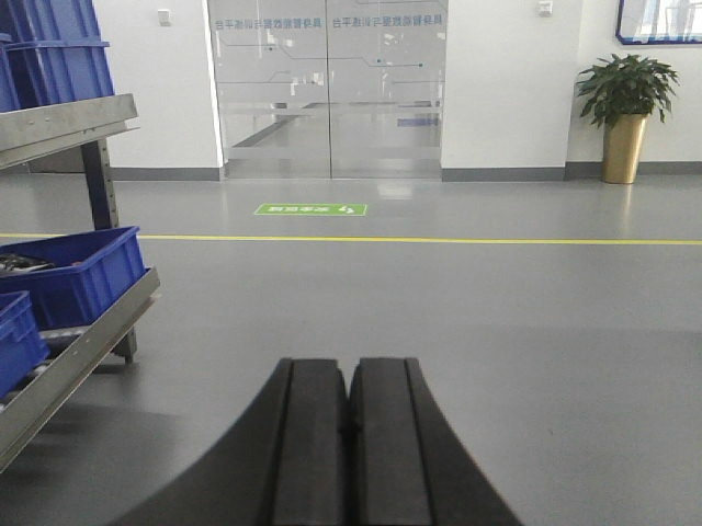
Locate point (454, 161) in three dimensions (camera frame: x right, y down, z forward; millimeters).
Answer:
(876, -593, 4160)

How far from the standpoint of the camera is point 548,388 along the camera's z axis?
1656 mm

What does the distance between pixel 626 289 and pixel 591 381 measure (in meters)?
0.783

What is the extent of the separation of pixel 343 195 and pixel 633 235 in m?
1.820

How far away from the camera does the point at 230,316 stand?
2135mm

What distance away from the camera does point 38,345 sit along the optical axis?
1220 millimetres

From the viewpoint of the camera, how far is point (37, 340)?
3.996ft

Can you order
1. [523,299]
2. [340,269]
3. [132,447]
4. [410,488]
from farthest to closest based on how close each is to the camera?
[340,269]
[523,299]
[132,447]
[410,488]

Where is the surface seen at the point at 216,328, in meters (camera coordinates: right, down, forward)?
(-0.468, 0.339, 2.048)

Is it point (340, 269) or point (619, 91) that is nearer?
point (340, 269)

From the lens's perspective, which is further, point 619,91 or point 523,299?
point 619,91

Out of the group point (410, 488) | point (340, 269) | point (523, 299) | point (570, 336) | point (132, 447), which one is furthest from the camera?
point (340, 269)

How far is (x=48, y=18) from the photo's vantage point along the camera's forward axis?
1.293m

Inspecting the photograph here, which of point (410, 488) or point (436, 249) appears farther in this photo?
point (436, 249)

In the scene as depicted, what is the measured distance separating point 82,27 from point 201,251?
60.51 inches

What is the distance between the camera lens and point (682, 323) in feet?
6.614

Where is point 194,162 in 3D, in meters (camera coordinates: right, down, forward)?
(-1.157, -0.605, 4.307)

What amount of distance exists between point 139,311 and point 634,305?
1842 millimetres

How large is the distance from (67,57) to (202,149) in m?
2.958

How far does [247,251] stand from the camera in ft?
9.290

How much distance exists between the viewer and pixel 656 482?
1298 mm

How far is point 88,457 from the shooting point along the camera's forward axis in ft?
4.641

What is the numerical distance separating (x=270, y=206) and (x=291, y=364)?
354.5 cm
